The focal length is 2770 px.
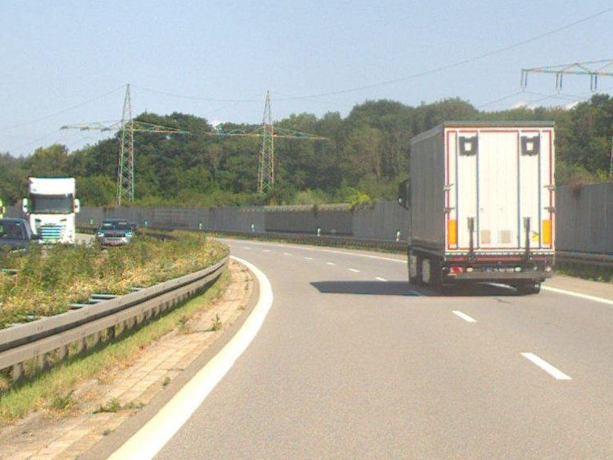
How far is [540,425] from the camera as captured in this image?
20.9 meters

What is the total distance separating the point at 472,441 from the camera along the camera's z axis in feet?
64.3

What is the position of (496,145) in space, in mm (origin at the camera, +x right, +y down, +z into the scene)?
(4266, -1905, 62221)

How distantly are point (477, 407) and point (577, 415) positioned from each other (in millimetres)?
1398

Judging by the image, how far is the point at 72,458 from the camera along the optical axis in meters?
18.4

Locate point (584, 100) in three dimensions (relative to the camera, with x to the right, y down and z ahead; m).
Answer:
(6.27, -2.89, 62.29)

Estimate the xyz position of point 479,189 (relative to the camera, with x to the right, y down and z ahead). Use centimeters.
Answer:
(389, -90, 6203)

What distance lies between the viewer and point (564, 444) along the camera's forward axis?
19.1m

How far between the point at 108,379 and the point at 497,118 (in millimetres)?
35944

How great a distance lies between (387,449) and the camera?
18928 mm

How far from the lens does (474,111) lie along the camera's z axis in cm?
6224

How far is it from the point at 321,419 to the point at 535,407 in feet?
7.39

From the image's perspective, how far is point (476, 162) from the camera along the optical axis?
62020mm

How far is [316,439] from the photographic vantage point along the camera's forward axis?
19.8 m

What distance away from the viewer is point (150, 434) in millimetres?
19898

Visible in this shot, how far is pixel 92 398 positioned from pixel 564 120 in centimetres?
3951

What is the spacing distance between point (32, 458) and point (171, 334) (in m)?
17.5
